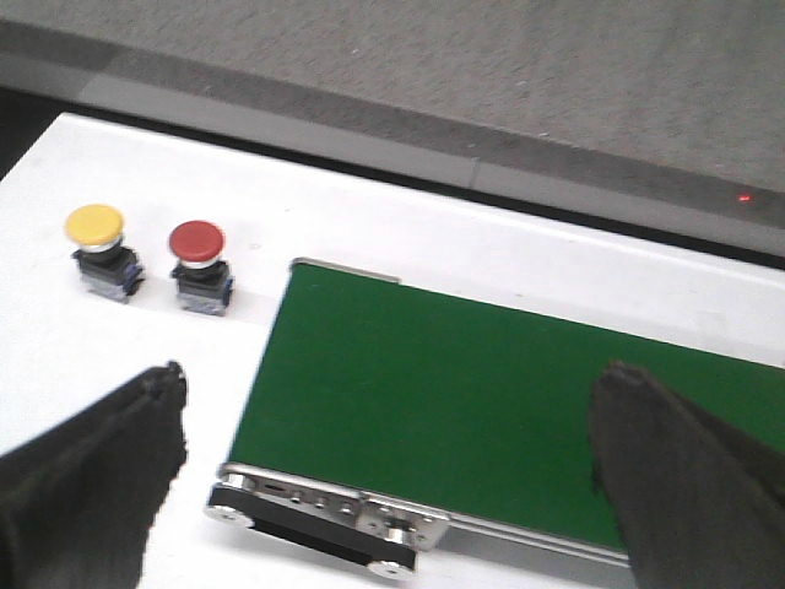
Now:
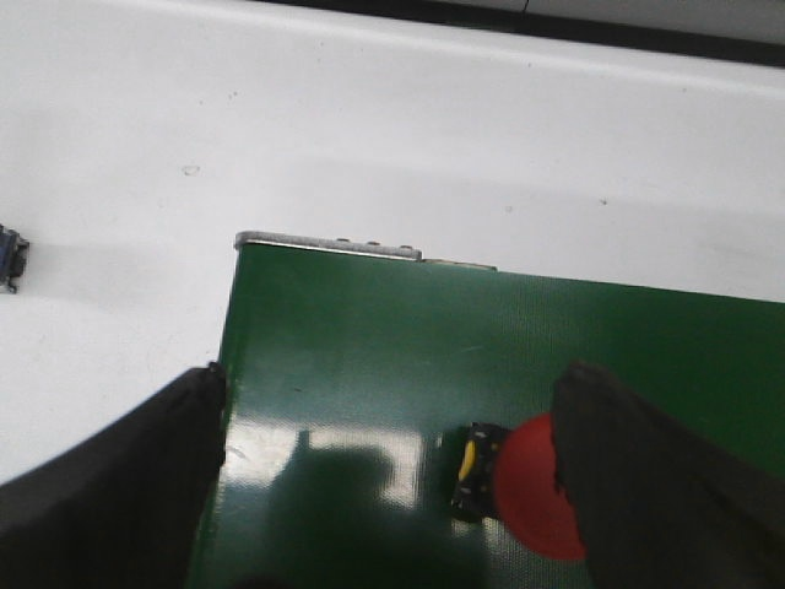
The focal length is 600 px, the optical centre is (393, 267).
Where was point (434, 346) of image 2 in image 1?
[402, 328]
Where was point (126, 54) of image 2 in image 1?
[223, 182]
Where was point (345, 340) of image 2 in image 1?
[350, 318]
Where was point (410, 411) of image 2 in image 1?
[385, 359]
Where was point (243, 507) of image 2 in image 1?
[280, 395]
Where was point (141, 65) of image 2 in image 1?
[231, 189]
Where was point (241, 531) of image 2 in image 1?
[277, 408]
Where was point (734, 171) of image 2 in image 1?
[600, 288]
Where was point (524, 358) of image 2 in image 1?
[455, 340]
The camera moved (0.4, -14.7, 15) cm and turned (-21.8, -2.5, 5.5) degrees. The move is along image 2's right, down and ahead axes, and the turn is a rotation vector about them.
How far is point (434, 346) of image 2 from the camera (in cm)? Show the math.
Match in image 1: (402, 328)
Lens distortion: small
With the camera's turn undone = (402, 328) rotated by (21.8, 2.5, -5.5) degrees = (424, 93)
Shift in y = 93 − 346 = -253 px
Pixels from centre = 93 − 267 = -174 px
Depth = (focal length × move down − pixels from centre × move ahead) ÷ shift = (600 × (-14.7) − (-174) × 15) ÷ (-253) = (-8820 − (-2610)) ÷ (-253) = -6210 ÷ (-253) = 24.5 cm
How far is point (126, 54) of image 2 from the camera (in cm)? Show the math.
Match in image 1: (223, 182)
Lens distortion: small
With the camera's turn undone = (223, 182) rotated by (21.8, 2.5, -5.5) degrees = (210, -55)
Shift in y = -55 − 54 = -109 px
Pixels from centre = -55 − 267 = -322 px
Depth = (focal length × move down − pixels from centre × move ahead) ÷ shift = (600 × (-14.7) − (-322) × 15) ÷ (-109) = (-8820 − (-4830)) ÷ (-109) = -3990 ÷ (-109) = 36.6 cm
